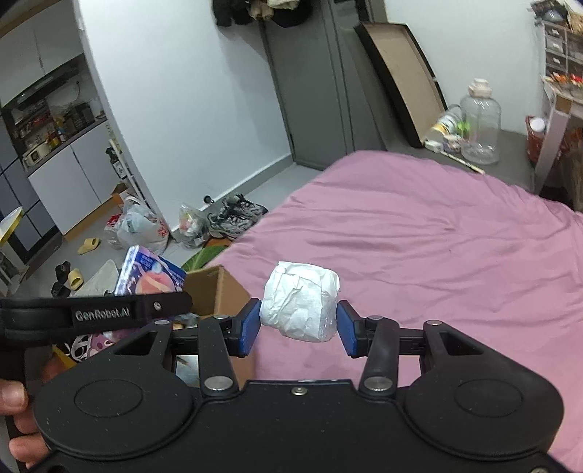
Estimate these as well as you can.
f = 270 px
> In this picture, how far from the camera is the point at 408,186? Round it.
52 centimetres or so.
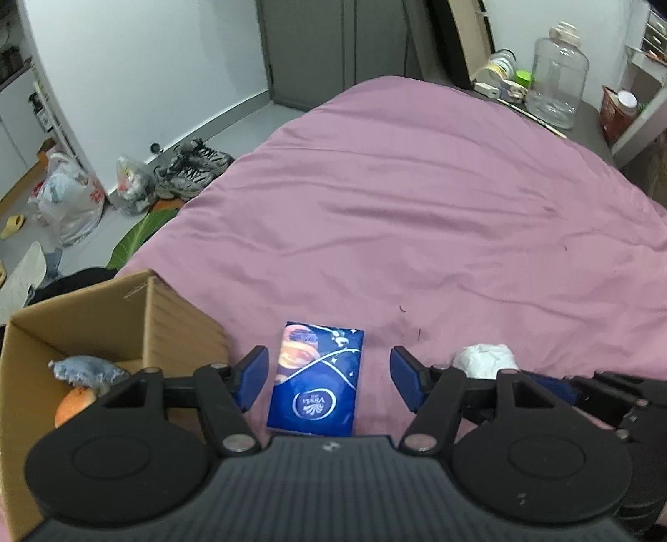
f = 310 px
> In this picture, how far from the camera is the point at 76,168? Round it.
85 centimetres or so.
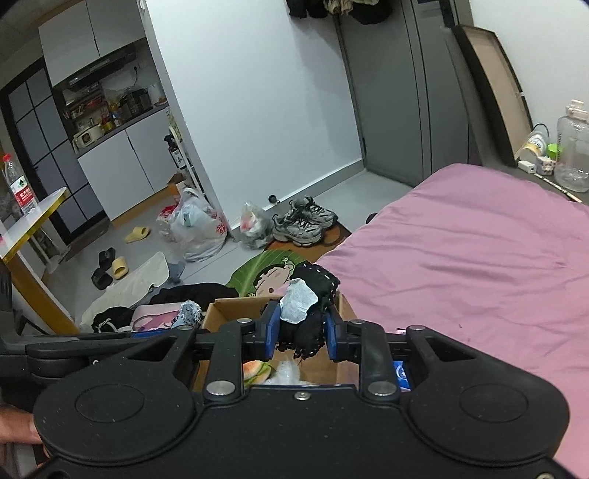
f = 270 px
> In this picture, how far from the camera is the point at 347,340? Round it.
10 centimetres or so.
